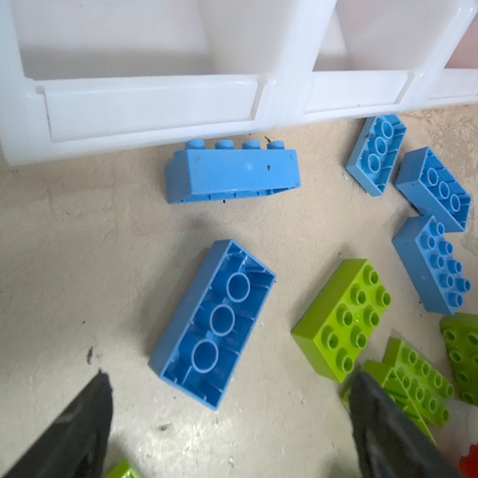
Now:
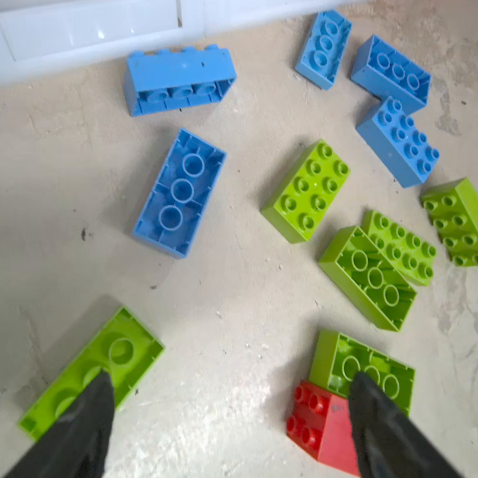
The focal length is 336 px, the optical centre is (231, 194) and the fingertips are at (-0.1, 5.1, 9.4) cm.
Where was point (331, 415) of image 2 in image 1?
out of view
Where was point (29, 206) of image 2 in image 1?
[26, 314]
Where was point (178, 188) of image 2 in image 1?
[218, 315]
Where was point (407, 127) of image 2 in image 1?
[446, 254]
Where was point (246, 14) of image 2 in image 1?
[319, 112]
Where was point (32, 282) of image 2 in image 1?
[12, 422]
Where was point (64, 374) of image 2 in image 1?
out of view
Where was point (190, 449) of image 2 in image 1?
out of view
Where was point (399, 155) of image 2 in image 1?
[433, 281]
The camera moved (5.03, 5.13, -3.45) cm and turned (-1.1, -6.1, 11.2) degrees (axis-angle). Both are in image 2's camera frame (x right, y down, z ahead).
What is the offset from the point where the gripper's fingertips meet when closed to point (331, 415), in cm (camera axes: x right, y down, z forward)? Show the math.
Same point in image 1: out of view, so can't triangulate
Estimated depth: about 18.4 cm
Right of the camera: about 5.5 cm
Down from the camera: about 11.4 cm
Offset = (right, down, depth) - fingertips = (5.5, 11.4, 18.4) - (-0.1, 5.1, 9.4) = (5.6, 6.3, 9.0) cm
Would closing now pinch that exact spot? no
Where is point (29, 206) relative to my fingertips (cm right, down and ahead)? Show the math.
Same point in image 1: (26, 314)
Lens distortion: small
Corrected for the turn = (26, 314) rotated by (1.1, 6.1, -11.2) degrees = (98, 333)
Shift in y = 333 - 206 = 127 px
Pixels from centre = 333 - 194 = 139 px
Depth = (focal length * move down - pixels from centre * move ahead) / shift = (336 * 5.13 - 139 * (-3.45)) / 127 = (1723.68 - (-479.55)) / 127 = 2203.23 / 127 = 17.3 cm
Right of the camera = (x - centre x) * depth / focal length = (29 - 231) * 17.3 / 336 = -10.4 cm
Down from the camera = (y - centre y) * depth / focal length = (206 - 194) * 17.3 / 336 = 0.6 cm
Offset = (right, down, depth) - fingertips = (-10.4, 0.6, 17.3) - (-0.1, 5.1, 9.4) = (-10.3, -4.5, 7.9) cm
Would closing now pinch that exact spot? no
